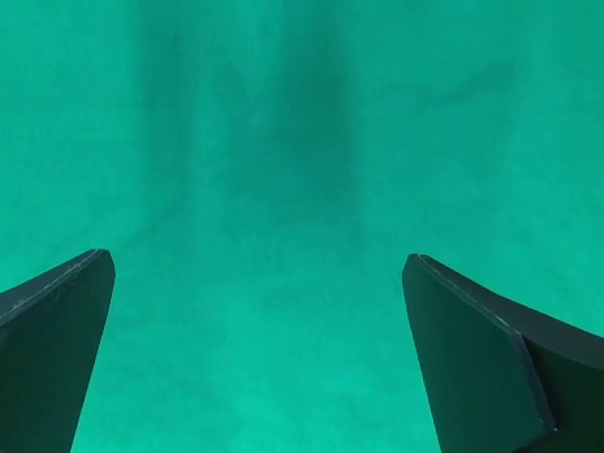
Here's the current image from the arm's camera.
Query: Between pixel 374,354 and pixel 47,137, which is nearer the lens?
Result: Pixel 47,137
Query: Report the depth value at pixel 488,69.
Result: 20.6 centimetres
Query: Give me the depth of pixel 91,137.
Result: 21.2 centimetres
